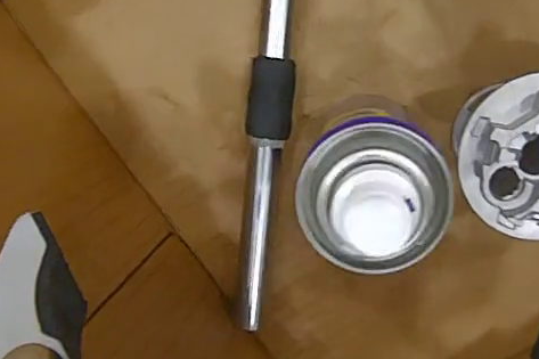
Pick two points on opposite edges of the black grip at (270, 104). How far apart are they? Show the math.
Actual span ≈ 3.4 cm
Edges: (267, 141), (274, 58)
Span in the image = √((274 - 267)² + (141 - 58)²) = 83 px
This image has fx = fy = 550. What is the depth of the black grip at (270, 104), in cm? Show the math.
Depth = focal length × actual span / span in the image = 550 × 3.4 / 83 = 22.5 cm
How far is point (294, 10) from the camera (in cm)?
23.2
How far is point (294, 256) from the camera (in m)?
0.259
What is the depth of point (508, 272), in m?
0.262
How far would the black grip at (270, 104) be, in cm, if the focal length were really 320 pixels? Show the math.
Depth = focal length × actual span / span in the image = 320 × 3.4 / 83 = 13.1 cm
